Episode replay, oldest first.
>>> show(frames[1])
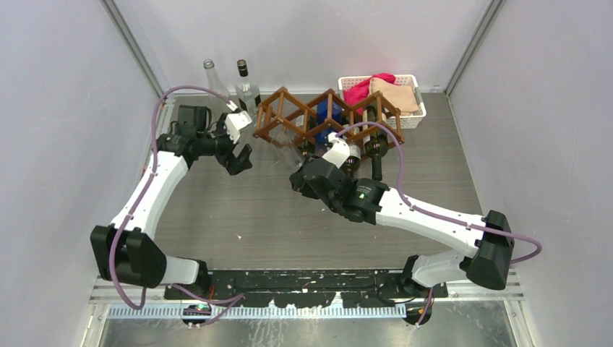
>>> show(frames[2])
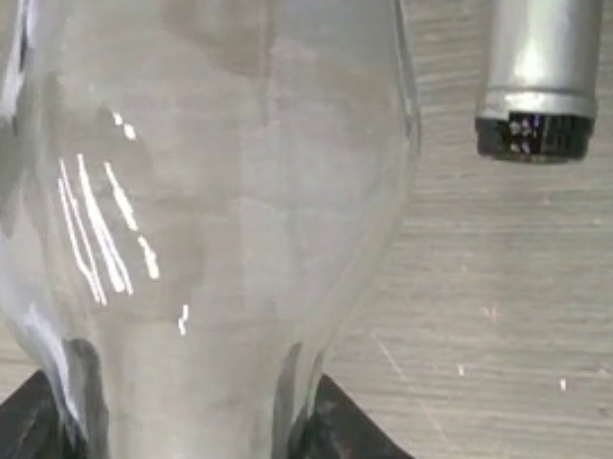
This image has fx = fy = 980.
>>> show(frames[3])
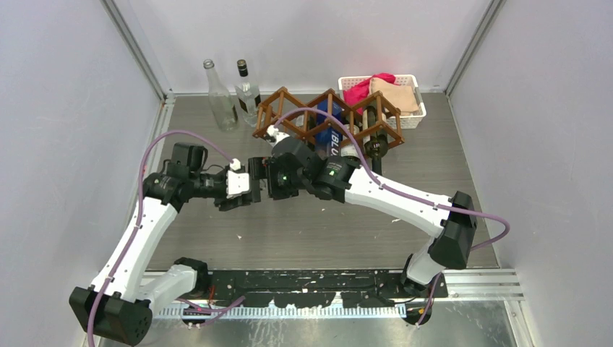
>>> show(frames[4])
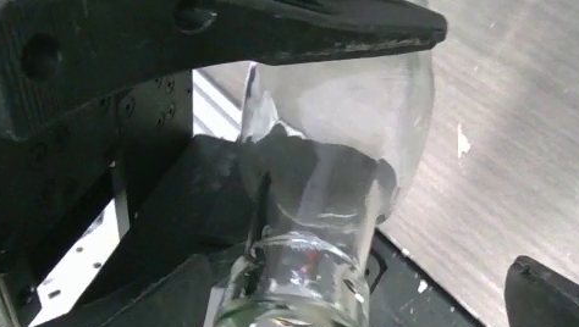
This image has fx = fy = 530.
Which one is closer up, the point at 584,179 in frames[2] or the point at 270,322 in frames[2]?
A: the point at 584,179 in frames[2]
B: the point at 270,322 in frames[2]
B
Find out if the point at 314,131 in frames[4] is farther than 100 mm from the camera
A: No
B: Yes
B
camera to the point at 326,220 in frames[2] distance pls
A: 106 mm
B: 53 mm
A
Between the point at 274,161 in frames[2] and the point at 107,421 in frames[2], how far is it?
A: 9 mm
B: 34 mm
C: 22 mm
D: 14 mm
B
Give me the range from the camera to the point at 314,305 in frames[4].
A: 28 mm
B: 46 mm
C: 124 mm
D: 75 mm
C
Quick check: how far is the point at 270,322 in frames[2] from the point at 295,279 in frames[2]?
5 mm
